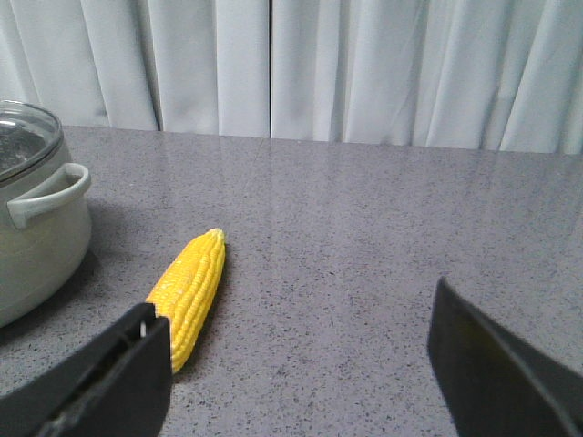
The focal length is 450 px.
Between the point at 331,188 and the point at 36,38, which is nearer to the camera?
the point at 331,188

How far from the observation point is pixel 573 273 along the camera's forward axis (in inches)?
18.82

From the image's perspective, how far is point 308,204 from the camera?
0.586 meters

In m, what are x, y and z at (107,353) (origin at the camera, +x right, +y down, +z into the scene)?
(-0.035, 0.028, 0.087)

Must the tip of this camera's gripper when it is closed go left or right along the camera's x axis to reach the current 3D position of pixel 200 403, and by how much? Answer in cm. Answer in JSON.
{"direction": "left", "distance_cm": 6.8}

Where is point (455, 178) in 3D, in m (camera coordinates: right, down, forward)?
(0.245, -0.043, 0.660)

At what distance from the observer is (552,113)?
70.3 centimetres

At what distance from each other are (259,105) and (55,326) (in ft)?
1.534

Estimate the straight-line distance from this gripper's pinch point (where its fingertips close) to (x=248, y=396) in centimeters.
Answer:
25.1

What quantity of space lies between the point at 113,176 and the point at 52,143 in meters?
0.249

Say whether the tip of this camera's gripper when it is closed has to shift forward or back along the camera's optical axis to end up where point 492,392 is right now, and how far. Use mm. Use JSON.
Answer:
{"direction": "back", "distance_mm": 32}

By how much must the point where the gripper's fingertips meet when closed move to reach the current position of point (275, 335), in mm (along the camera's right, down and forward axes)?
(-14, 79, 275)

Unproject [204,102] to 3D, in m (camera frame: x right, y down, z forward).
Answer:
(-0.141, -0.178, 0.756)

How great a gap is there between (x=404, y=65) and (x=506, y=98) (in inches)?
6.79

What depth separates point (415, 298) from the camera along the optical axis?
1.434 feet

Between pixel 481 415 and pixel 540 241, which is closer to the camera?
pixel 481 415

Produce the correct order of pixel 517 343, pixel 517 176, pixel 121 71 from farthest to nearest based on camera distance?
pixel 121 71 → pixel 517 176 → pixel 517 343

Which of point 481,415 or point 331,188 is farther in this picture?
point 331,188

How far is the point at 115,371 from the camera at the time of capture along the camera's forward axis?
3.39 inches

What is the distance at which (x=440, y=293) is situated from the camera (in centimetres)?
10.9

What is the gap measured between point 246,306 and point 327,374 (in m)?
0.103

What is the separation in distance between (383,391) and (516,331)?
14.6 centimetres

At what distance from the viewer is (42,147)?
432 millimetres

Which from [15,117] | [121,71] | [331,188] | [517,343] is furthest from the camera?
[121,71]

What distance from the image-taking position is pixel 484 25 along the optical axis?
644 millimetres

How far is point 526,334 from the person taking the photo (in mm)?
402

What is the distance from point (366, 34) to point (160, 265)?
1.451 feet
